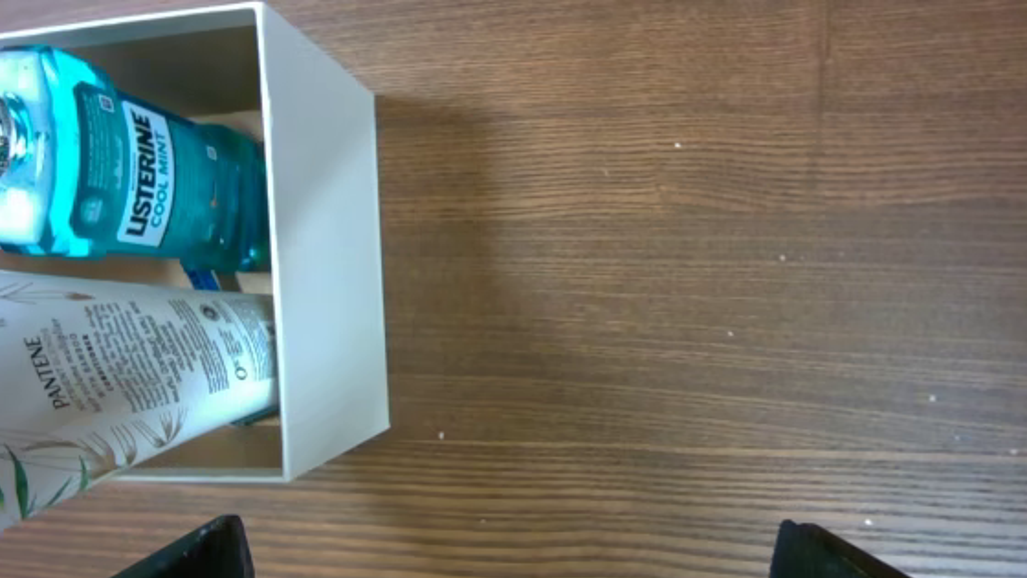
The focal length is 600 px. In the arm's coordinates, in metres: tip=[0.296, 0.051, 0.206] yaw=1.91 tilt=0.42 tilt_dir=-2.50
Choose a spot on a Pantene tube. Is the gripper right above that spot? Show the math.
Pantene tube: at (101, 369)
Spot straight below the gripper: (584, 383)
Offset right in the picture ≈ -0.136 m
Offset up in the picture ≈ 0.020 m
Picture right, in the arm's axes = (cos(yaw), sin(yaw)) = (cos(1.91), sin(1.91)) = (-0.333, 0.943)
Picture up, in the arm's axes = (-sin(yaw), cos(yaw)) = (-0.943, -0.333)
Move = offset right * picture right + offset up * picture up = -0.136 * (-0.333, 0.943) + 0.020 * (-0.943, -0.333) = (0.026, -0.135) m
Target = tip + move = (0.296, 0.051) + (0.026, -0.135) = (0.322, -0.084) m
Length of the move = sqrt(0.026^2 + (-0.135)^2) = 0.137 m
Lined up (within 0.02 m)? 0.137 >= 0.02, so no
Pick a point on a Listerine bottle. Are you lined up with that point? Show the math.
Listerine bottle: at (88, 177)
Spot straight below the gripper: (584, 383)
Offset right in the picture ≈ -0.178 m
Offset up in the picture ≈ 0.087 m
Picture right, in the arm's axes = (cos(yaw), sin(yaw)) = (cos(1.91), sin(1.91)) = (-0.333, 0.943)
Picture up, in the arm's axes = (-sin(yaw), cos(yaw)) = (-0.943, -0.333)
Move = offset right * picture right + offset up * picture up = -0.178 * (-0.333, 0.943) + 0.087 * (-0.943, -0.333) = (-0.023, -0.197) m
Target = tip + move = (0.296, 0.051) + (-0.023, -0.197) = (0.273, -0.146) m
Length of the move = sqrt((-0.023)^2 + (-0.197)^2) = 0.198 m
Lined up (within 0.02 m)? 0.198 >= 0.02, so no
